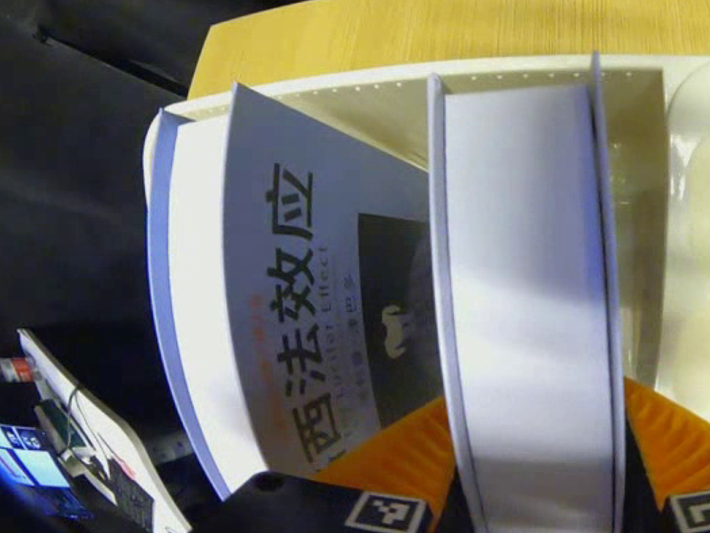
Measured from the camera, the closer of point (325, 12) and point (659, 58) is point (659, 58).
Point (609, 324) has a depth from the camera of 8.0 centimeters.
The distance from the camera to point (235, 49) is 41.3 centimeters.
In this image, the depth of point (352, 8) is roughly 34.5 centimeters.
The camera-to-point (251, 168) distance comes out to 11.1 centimeters.
